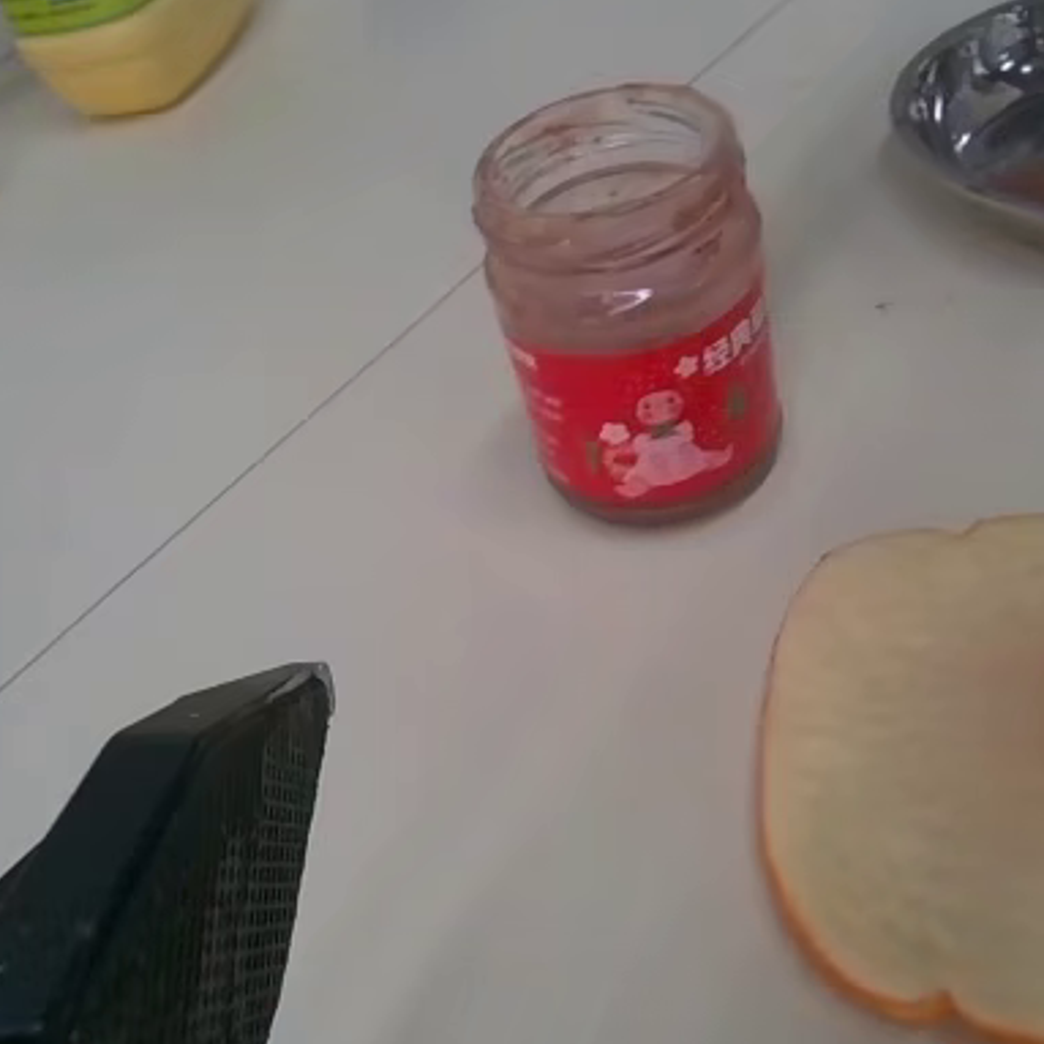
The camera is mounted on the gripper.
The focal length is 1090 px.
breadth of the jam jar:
52 millimeters
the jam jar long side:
90 millimeters
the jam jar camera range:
202 millimeters
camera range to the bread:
177 millimeters
